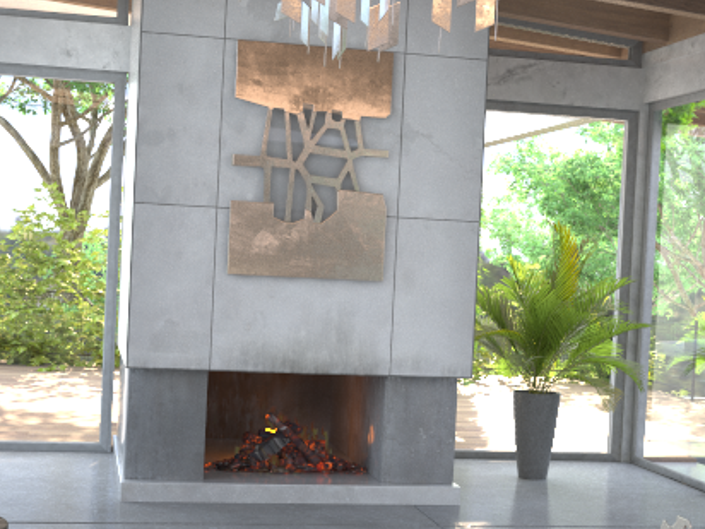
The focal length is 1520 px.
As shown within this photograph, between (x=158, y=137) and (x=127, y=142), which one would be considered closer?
(x=158, y=137)

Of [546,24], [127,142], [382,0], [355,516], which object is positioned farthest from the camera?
[546,24]

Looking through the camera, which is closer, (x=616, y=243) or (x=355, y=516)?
(x=355, y=516)

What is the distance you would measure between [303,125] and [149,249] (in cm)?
114

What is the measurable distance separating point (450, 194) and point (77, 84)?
3.16 meters

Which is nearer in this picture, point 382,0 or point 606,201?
point 382,0

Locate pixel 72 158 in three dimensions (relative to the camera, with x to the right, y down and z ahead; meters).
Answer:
(-1.95, -0.74, 10.80)

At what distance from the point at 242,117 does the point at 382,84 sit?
84 cm

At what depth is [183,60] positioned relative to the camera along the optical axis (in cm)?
879

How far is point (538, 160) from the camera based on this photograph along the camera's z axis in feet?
37.4

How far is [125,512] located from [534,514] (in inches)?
93.2

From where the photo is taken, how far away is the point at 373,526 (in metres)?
8.27

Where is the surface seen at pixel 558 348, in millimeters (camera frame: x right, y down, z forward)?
(1394, 567, 10178)

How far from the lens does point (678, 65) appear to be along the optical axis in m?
10.8

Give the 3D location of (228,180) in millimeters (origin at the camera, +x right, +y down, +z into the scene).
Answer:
(-711, -482, 8833)

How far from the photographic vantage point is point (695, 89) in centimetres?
1046

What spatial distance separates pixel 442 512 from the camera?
8.80 m

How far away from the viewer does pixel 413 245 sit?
903cm

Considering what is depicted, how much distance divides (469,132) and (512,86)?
232 cm

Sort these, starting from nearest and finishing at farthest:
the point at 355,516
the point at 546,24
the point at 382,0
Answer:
the point at 382,0
the point at 355,516
the point at 546,24

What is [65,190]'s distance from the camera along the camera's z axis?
10788 millimetres

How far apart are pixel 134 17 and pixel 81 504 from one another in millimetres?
3254

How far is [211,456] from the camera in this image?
10020 mm
